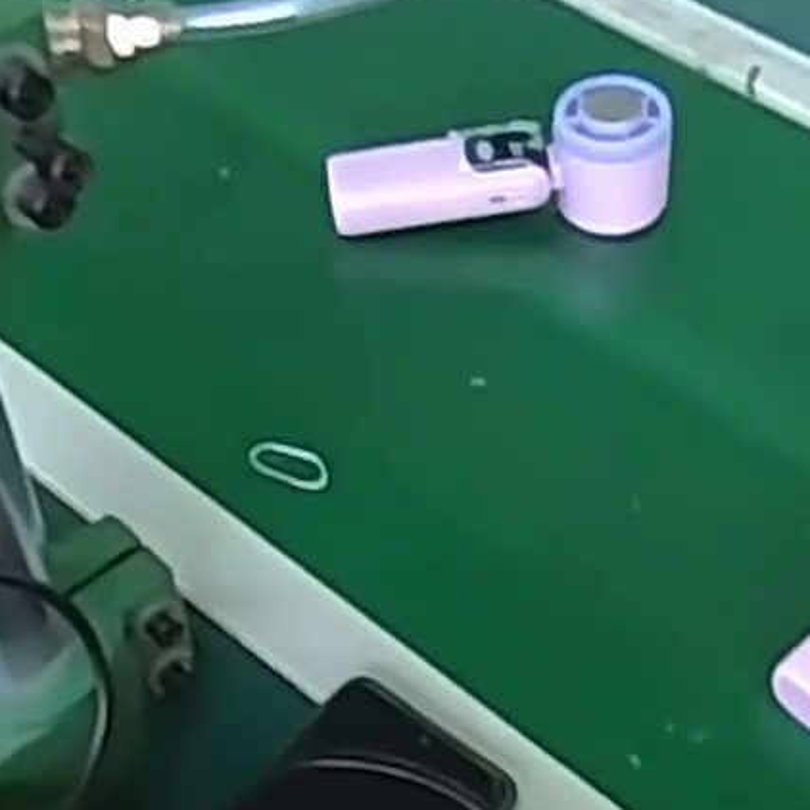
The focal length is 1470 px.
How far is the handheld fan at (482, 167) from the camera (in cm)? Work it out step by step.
Opposite edges: (326, 161), (673, 161)
Real size ≈ 16.7 cm
Size in pixels = 673 - 326 = 347 px
Depth = focal length · real size / size in pixels = 1470 · 16.7 / 347 = 70.7 cm
